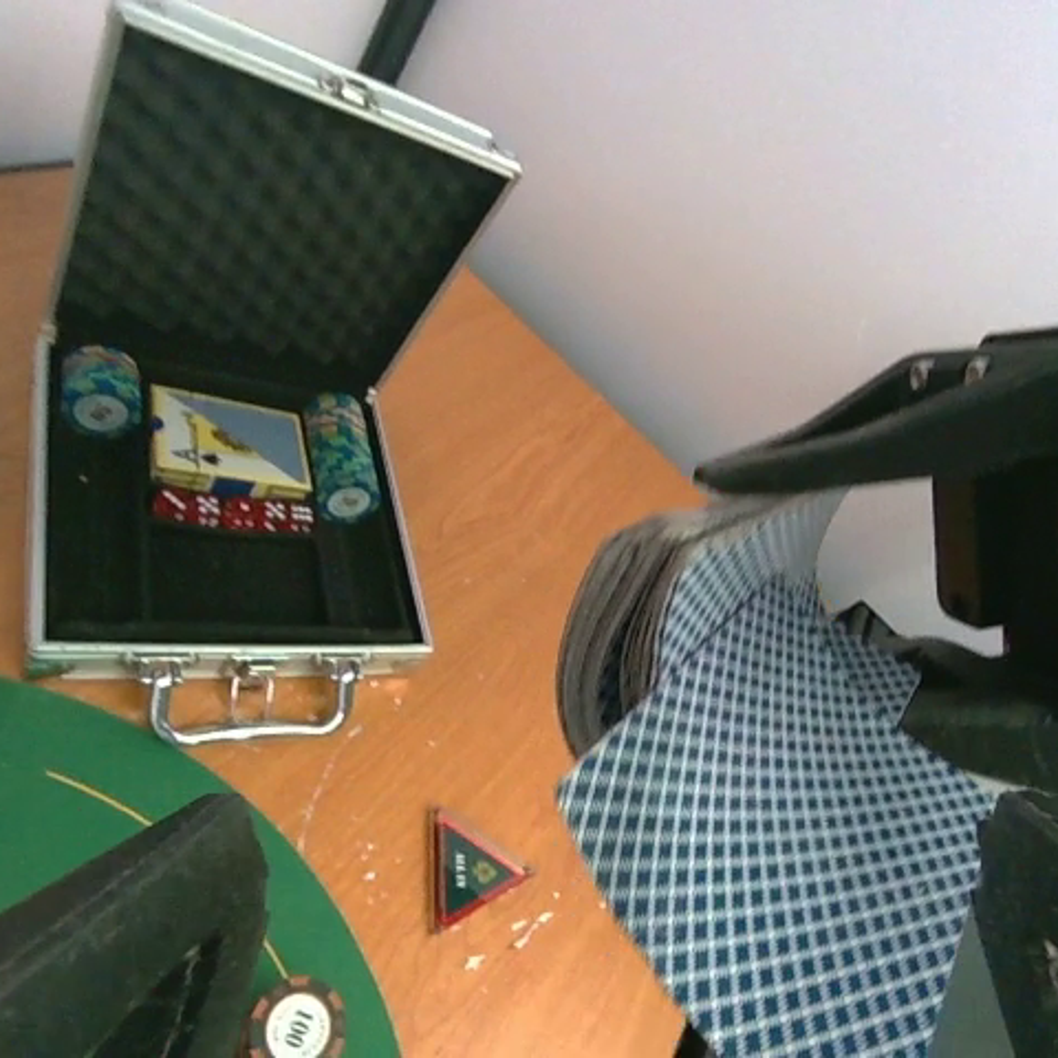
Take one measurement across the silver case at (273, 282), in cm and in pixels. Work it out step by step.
Real span ≈ 31.3 cm
Edges: (201, 674), (315, 59)
Apparent span = sqrt((315 - 201)^2 + (674 - 59)^2) = 625 px
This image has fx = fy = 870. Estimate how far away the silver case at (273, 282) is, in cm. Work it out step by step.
Depth = focal length * real span / apparent span = 870 * 31.3 / 625 = 43.6 cm
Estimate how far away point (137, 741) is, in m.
0.418
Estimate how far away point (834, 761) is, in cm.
14.9
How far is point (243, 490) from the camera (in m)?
0.518
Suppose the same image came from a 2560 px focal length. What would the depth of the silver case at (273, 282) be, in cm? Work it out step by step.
Depth = focal length * real span / apparent span = 2560 * 31.3 / 625 = 128.2 cm
